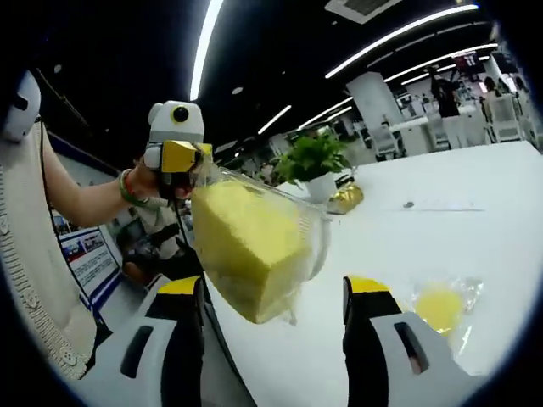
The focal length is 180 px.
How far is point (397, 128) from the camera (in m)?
2.35
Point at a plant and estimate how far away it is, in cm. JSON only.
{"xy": [314, 157], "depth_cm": 76.8}
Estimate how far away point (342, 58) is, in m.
2.99
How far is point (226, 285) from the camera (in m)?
0.10
